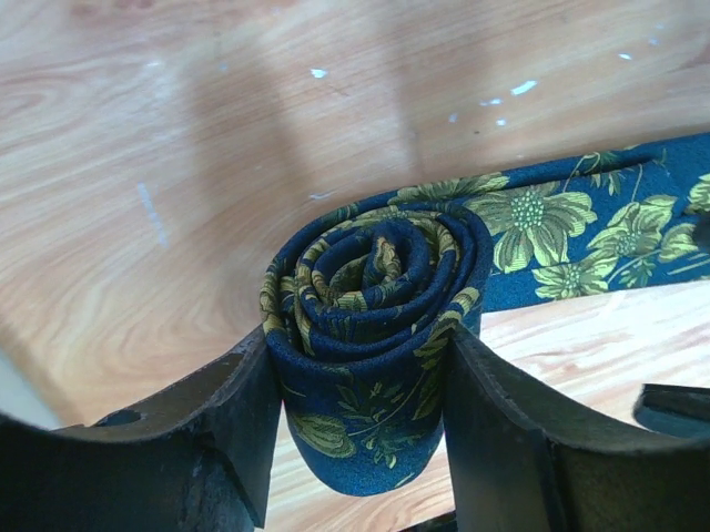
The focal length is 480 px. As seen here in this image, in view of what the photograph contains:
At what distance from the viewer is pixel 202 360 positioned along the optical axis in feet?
0.620

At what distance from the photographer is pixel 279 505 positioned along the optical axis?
23.5 centimetres

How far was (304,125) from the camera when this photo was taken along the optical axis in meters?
0.156

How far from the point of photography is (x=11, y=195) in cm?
14.9

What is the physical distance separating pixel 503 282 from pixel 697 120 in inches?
3.85

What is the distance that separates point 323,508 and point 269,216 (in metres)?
0.160

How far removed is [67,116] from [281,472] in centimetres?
17.1

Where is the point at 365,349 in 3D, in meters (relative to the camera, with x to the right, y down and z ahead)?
(0.003, 0.020, 0.115)

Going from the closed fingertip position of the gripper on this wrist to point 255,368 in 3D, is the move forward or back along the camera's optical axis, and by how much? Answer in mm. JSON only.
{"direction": "back", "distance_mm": 48}

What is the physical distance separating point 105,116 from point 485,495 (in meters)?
0.143

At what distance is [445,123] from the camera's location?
16.3cm

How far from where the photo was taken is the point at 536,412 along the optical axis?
77mm

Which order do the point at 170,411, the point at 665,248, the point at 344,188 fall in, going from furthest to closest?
the point at 665,248
the point at 344,188
the point at 170,411

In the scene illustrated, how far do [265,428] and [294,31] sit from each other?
11.2cm

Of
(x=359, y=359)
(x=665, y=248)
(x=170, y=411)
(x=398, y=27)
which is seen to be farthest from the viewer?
(x=665, y=248)

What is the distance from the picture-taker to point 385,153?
16.5 centimetres

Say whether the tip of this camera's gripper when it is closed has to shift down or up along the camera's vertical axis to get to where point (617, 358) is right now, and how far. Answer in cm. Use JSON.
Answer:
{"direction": "down", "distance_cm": 2.7}

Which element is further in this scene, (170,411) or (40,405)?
(40,405)

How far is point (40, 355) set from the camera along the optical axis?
6.89 inches

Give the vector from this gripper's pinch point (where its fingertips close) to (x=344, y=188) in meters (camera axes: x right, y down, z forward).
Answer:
(-0.006, -0.046, 0.018)

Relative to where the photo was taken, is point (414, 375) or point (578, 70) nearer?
point (414, 375)

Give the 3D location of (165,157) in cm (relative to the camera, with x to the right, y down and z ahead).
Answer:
(-5.9, -3.4, 15.2)

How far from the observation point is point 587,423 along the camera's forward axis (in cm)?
7.0

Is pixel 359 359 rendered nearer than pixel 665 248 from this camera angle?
Yes

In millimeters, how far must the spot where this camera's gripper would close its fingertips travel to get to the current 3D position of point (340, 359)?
34

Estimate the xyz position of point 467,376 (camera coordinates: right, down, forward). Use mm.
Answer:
(24, 24, 103)

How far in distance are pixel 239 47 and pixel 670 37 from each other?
0.147m
